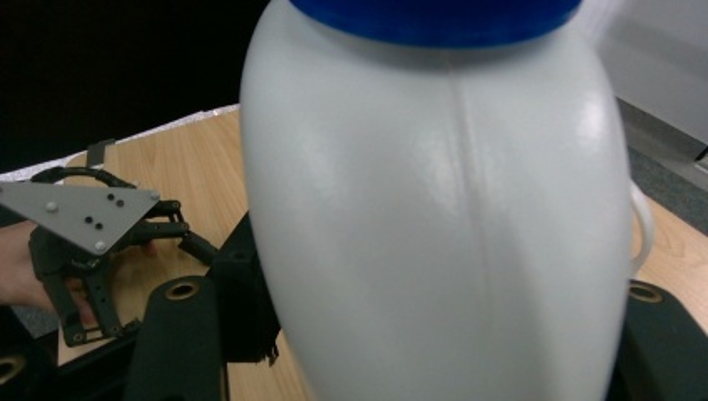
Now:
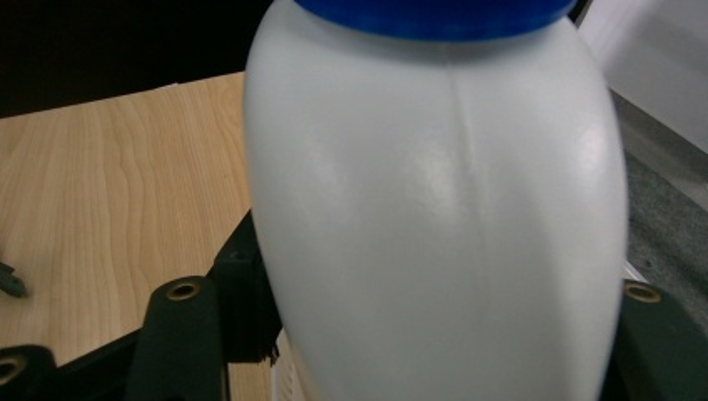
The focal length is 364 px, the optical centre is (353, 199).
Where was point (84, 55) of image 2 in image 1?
[122, 89]
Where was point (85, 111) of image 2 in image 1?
[199, 126]
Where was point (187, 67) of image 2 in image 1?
[213, 94]
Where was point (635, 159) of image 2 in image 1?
[627, 146]
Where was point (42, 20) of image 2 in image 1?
[89, 60]
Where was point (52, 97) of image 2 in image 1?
[92, 130]
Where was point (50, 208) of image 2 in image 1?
[203, 201]
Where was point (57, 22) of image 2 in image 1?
[101, 61]
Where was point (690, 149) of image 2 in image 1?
[674, 133]
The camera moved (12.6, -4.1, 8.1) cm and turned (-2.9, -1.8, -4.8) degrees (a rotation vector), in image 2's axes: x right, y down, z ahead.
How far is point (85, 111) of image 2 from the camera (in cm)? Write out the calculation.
In image 1: (199, 126)
Lens distortion: small
With the camera's turn undone = (199, 126) rotated by (2.9, 1.8, 4.8) degrees = (218, 95)
Parallax in x = 218 - 85 = 133 px
Pixels from centre = 218 - 353 = -135 px
Depth = (focal length × move right - pixels from centre × move ahead) / parallax = (364 × 12.6 - (-135) × 8.1) / 133 = (4586.4 - (-1093.5)) / 133 = 5679.9 / 133 = 42.7 cm
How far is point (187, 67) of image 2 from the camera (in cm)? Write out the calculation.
In image 1: (213, 94)
Lens distortion: small
With the camera's turn undone = (213, 94) rotated by (2.9, 1.8, 4.8) degrees = (234, 64)
Parallax in x = 234 - 187 = 47 px
Pixels from centre = 234 - 353 = -119 px
Depth = (focal length × move right - pixels from centre × move ahead) / parallax = (364 × 12.6 - (-119) × 8.1) / 47 = (4586.4 - (-963.9)) / 47 = 5550.3 / 47 = 118.1 cm
